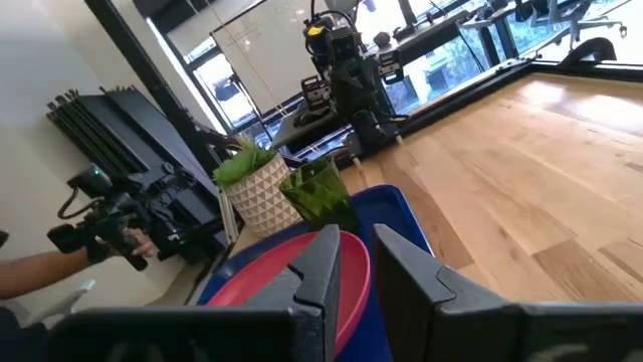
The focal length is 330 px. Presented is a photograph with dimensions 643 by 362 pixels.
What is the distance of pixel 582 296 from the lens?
244 millimetres

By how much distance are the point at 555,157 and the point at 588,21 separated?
3.652 metres

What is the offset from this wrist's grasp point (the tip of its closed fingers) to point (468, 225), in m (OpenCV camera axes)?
(0.153, 0.033, 0.268)

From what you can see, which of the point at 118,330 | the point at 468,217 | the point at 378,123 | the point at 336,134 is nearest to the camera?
the point at 118,330

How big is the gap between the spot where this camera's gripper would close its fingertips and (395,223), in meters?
0.356

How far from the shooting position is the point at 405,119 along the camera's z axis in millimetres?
778

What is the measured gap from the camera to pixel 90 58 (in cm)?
273.1

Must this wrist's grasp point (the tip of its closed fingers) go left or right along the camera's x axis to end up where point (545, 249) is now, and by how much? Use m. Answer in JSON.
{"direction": "right", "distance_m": 0.188}

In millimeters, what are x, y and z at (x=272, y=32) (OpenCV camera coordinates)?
(-512, -1397, 3063)

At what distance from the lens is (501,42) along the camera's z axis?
3.068m

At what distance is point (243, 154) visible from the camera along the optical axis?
643mm

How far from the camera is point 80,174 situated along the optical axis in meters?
0.763

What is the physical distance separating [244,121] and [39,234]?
202.9 centimetres

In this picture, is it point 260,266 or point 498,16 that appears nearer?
point 260,266

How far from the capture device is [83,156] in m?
2.310

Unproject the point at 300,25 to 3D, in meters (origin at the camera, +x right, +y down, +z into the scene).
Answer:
(-0.244, -1.444, 3.023)

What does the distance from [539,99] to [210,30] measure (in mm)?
3265

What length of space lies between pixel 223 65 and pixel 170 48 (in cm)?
53.9

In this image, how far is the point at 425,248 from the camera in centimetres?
35.3

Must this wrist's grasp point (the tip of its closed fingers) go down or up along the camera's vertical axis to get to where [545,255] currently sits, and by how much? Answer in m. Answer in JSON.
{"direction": "down", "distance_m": 0.048}

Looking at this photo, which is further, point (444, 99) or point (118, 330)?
point (444, 99)

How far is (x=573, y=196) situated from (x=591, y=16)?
3.764 m

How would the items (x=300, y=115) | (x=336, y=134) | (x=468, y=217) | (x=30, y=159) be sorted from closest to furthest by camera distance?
(x=468, y=217)
(x=336, y=134)
(x=300, y=115)
(x=30, y=159)

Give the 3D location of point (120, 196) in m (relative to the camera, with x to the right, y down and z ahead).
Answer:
(-0.507, 0.037, 0.793)

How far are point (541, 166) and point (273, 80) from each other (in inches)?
122.58

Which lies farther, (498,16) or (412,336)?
(498,16)

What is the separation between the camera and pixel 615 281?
9.51 inches
